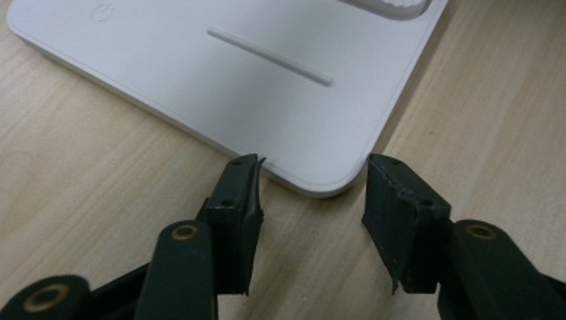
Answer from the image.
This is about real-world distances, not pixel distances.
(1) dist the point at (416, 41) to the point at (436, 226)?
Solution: Roughly 7.9 cm in a straight line.
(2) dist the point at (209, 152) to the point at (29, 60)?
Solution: Roughly 10.1 cm in a straight line.
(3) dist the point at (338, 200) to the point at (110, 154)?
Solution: Roughly 8.9 cm in a straight line.
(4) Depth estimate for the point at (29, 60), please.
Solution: Maybe 14.3 cm.
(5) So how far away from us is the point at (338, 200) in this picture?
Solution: Roughly 11.1 cm from the viewpoint.
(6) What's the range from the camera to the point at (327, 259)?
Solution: It's about 10.4 cm away.
